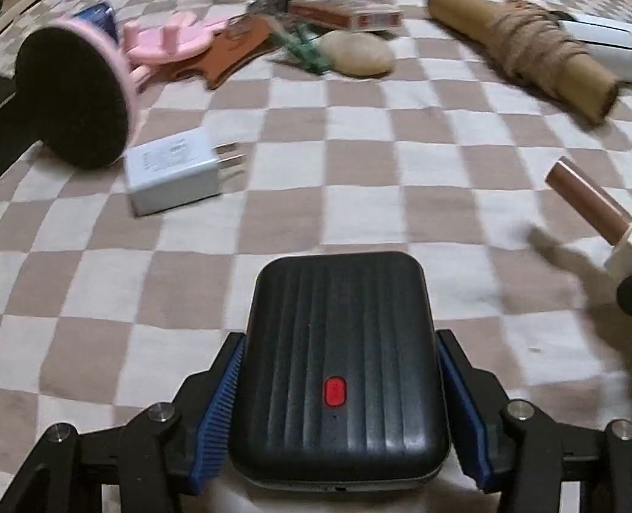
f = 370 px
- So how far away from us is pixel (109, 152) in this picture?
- 18.1 cm.
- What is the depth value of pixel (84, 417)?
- 11.5 cm.
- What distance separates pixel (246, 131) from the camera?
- 21.1 cm.
